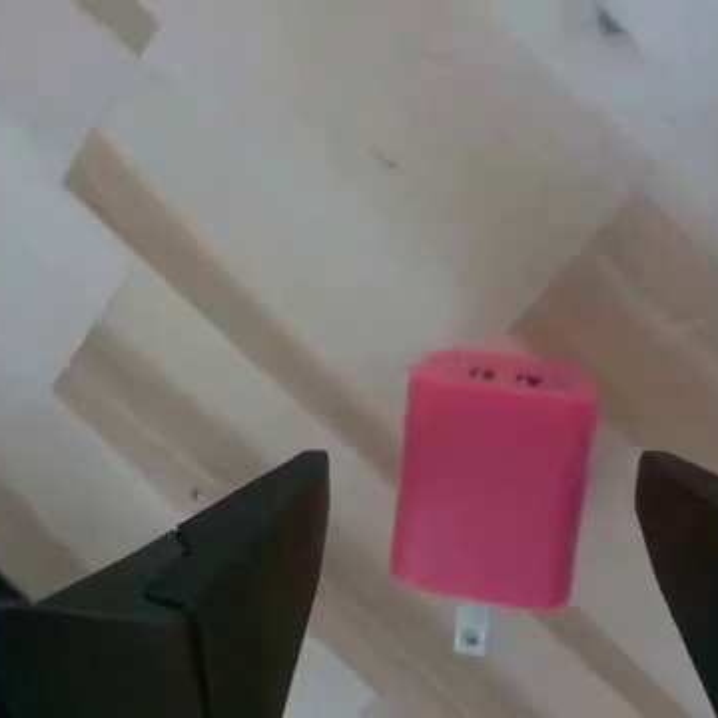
| the pink plug-in charger block from fingertips, gripper axes | right 0.2 centimeters, then down 0.0 centimeters, then back 0.2 centimeters |
